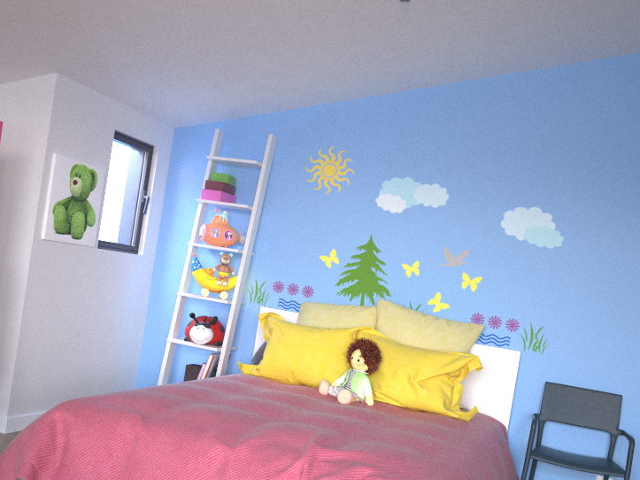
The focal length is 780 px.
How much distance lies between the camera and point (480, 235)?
14.6 feet

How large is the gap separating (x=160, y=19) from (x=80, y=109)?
0.99 m

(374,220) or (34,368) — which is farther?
(374,220)

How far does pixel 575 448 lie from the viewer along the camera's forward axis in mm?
4177

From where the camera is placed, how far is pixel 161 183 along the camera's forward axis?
5.06 meters

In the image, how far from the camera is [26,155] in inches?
158

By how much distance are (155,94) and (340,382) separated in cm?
191

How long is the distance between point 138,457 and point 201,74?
224cm

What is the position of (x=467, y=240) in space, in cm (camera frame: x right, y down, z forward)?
(84, 0, 447)

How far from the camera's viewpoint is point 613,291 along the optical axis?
420 centimetres

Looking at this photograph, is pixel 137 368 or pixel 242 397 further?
pixel 137 368

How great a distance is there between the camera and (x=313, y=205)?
4.78 meters

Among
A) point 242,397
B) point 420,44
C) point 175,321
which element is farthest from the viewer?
point 175,321

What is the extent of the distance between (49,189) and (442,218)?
215 centimetres

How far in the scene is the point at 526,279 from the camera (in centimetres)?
435

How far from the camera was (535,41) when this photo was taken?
402cm

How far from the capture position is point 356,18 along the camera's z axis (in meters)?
3.58

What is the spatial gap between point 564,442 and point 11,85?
347 centimetres

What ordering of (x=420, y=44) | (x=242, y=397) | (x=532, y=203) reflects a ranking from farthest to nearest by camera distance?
(x=532, y=203) > (x=420, y=44) > (x=242, y=397)

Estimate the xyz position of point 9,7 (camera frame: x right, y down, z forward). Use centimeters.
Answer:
(-126, -94, 323)

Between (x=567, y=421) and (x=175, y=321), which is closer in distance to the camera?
(x=567, y=421)

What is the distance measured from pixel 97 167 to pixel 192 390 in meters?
1.64

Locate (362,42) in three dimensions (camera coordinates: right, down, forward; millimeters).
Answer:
(203, -948, 3870)
